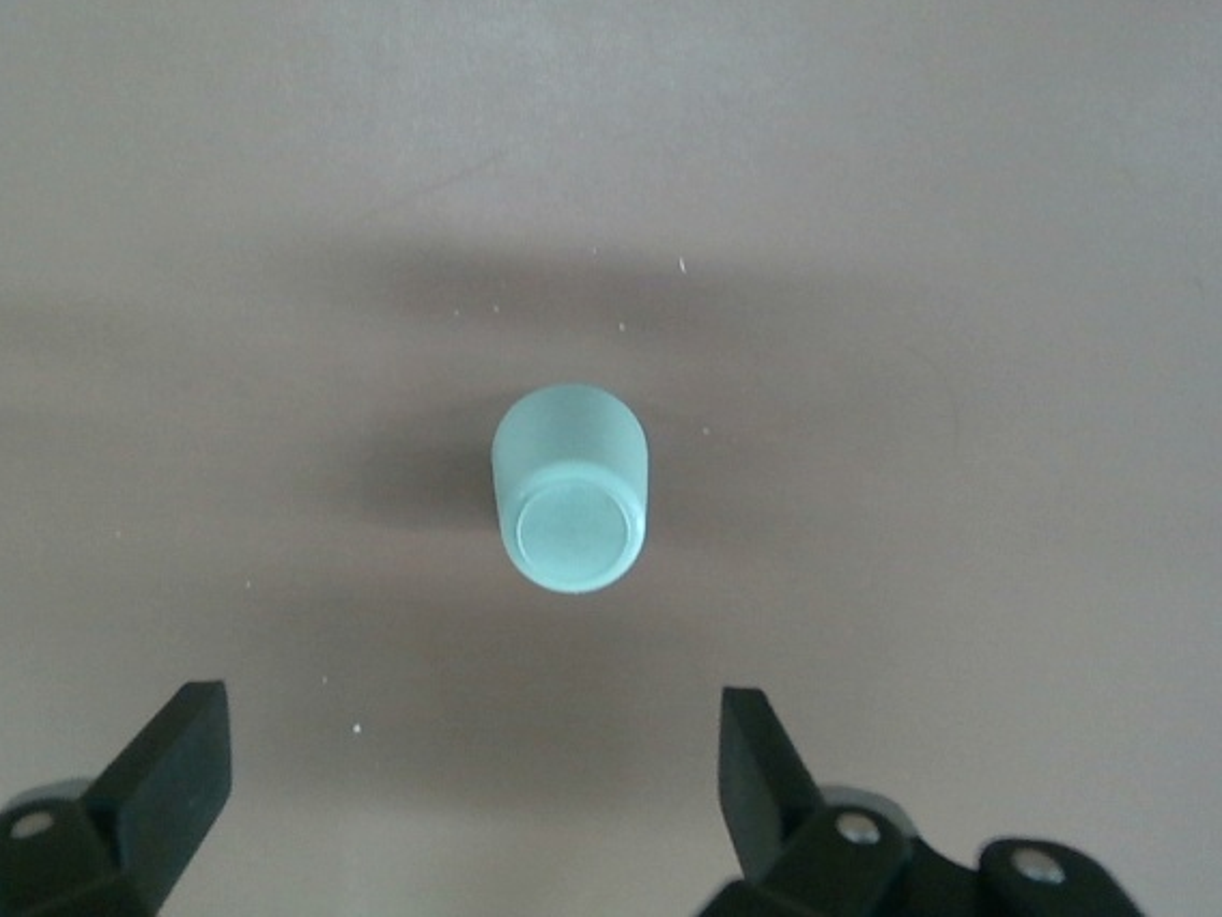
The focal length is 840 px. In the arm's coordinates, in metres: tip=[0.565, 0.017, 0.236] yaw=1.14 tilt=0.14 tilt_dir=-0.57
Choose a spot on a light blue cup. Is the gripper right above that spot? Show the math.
Light blue cup: pixel (569, 453)
Spot straight below the gripper: (520, 406)
Offset right in the picture ≈ 0.021 m
Offset up in the picture ≈ -0.005 m
Picture right, in the arm's axes = (cos(yaw), sin(yaw)) = (cos(1.14), sin(1.14)) = (0.418, 0.909)
Picture up, in the arm's axes = (-sin(yaw), cos(yaw)) = (-0.909, 0.418)
Move = offset right × picture right + offset up × picture up = 0.021 × (0.418, 0.909) + (-0.005) × (-0.909, 0.418) = (0.013, 0.017) m
Goal = tip + move = (0.565, 0.017) + (0.013, 0.017) = (0.578, 0.034) m
Length of the move = √(0.013² + 0.017²) = 0.021 m
Lined up (within 0.02 m)? 0.021 ≥ 0.02, so no
